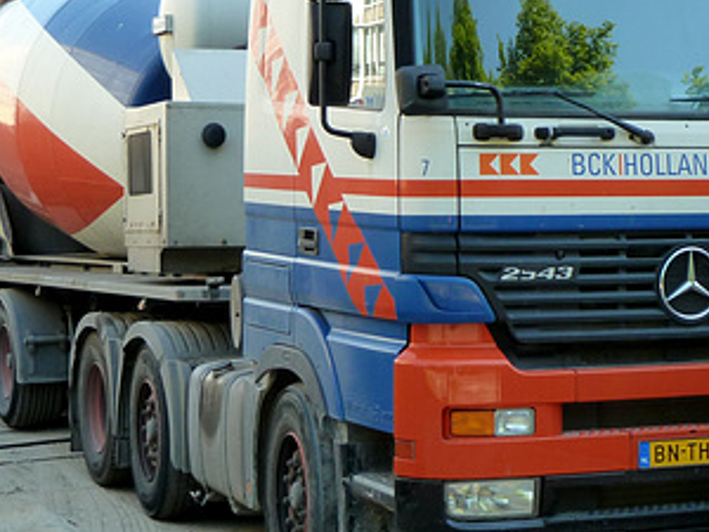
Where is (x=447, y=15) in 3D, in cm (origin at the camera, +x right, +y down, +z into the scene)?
(37, -98, 620)

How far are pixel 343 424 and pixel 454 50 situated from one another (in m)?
1.67

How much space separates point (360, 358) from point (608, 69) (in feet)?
5.06

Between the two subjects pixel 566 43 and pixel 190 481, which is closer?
pixel 566 43

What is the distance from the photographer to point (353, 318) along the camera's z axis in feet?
21.8

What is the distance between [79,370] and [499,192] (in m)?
5.88

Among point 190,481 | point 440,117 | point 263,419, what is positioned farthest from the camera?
point 190,481

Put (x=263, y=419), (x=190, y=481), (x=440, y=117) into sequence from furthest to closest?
1. (x=190, y=481)
2. (x=263, y=419)
3. (x=440, y=117)

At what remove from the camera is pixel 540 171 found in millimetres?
6164

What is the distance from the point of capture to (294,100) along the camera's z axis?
7154mm

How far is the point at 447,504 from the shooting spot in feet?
20.1

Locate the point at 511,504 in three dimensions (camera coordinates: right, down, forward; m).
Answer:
(0.61, 0.93, 6.19)

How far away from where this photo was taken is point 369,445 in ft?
21.9

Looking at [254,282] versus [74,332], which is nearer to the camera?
[254,282]

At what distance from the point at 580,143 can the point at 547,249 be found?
443mm

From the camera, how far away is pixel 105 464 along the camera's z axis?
1058cm

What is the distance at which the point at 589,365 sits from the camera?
20.7ft

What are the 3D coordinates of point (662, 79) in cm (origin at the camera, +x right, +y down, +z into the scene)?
(125, -76, 641)

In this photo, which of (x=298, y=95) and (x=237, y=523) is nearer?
(x=298, y=95)

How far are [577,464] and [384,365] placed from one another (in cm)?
85

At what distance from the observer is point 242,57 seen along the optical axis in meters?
10.2

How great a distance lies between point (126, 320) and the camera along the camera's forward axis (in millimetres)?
10610

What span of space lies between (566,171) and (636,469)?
1.22m
